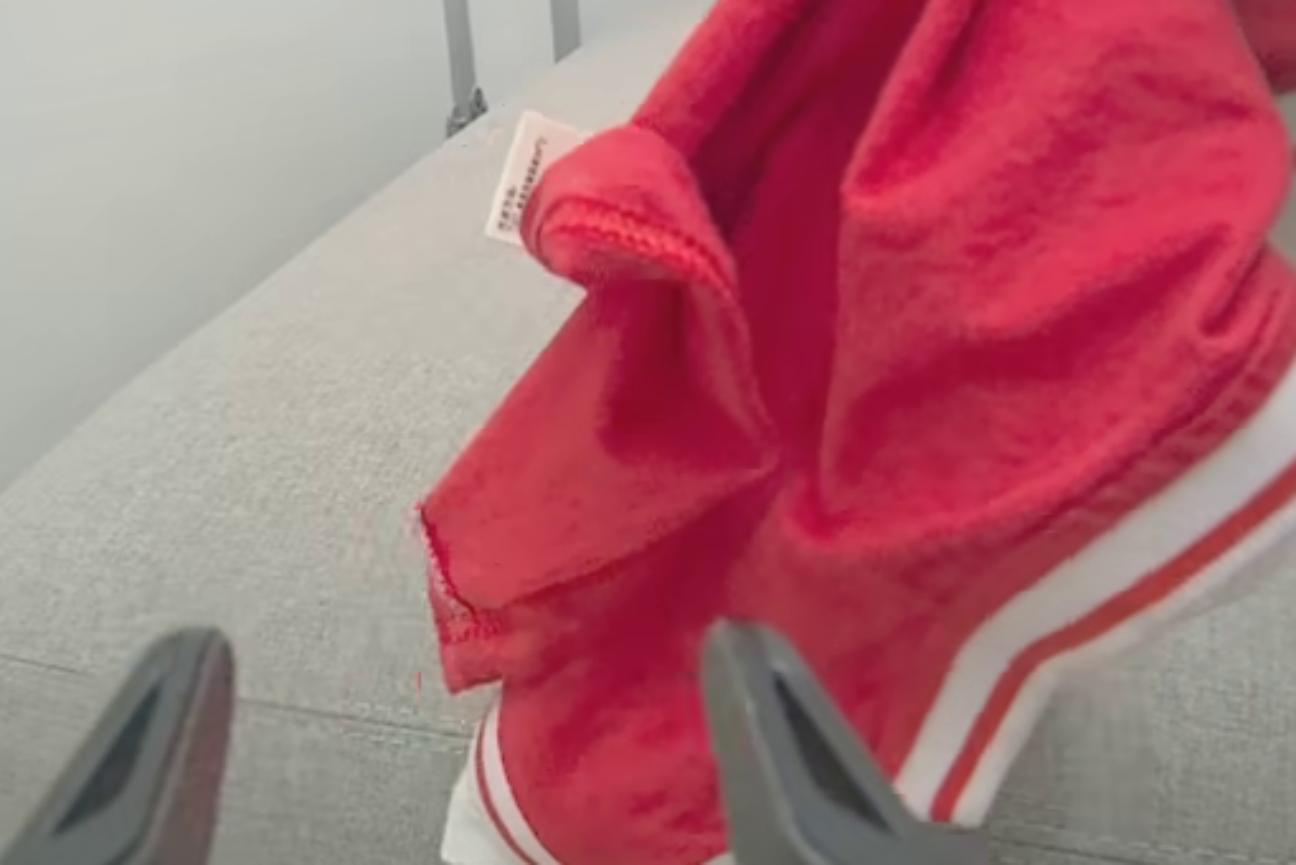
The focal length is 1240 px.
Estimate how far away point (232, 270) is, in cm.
107.1
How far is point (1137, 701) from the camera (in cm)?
29.6
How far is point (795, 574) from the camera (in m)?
0.178
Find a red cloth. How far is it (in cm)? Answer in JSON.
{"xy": [947, 310], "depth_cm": 15.9}
